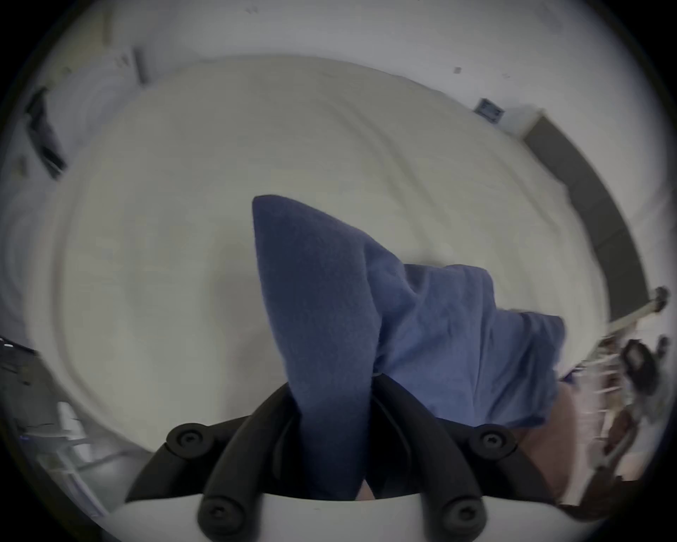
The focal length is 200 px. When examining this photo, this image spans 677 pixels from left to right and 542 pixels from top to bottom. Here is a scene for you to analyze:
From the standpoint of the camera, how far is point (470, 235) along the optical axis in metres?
0.233

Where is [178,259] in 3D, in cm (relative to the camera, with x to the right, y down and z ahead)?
(-15.2, -1.1, 15.1)

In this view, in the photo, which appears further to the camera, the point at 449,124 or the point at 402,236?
the point at 449,124

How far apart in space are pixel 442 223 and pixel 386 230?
0.086 m

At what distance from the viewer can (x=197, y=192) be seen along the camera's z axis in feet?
0.579

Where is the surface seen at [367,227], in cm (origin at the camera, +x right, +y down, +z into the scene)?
(2.9, -4.5, 20.0)

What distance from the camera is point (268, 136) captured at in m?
0.224

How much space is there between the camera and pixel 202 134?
0.209 m

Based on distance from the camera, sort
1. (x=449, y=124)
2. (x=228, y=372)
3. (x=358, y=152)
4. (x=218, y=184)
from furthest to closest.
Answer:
1. (x=449, y=124)
2. (x=358, y=152)
3. (x=218, y=184)
4. (x=228, y=372)

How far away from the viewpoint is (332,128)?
25.3 centimetres

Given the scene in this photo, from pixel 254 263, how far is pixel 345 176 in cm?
14.4

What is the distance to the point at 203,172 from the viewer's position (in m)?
0.187

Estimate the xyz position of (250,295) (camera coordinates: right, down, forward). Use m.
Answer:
(-0.073, 0.020, 0.156)

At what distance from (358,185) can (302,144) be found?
9.7cm

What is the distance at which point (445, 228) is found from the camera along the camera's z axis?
225mm

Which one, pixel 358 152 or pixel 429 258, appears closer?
pixel 429 258

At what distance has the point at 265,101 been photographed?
0.854 ft

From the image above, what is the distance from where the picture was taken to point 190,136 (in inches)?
8.06

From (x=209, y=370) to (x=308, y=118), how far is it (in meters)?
0.351

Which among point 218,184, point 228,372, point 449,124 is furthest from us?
point 449,124

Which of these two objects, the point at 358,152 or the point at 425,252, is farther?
the point at 358,152

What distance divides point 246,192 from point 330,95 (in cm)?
31.1

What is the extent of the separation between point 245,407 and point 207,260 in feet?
0.428
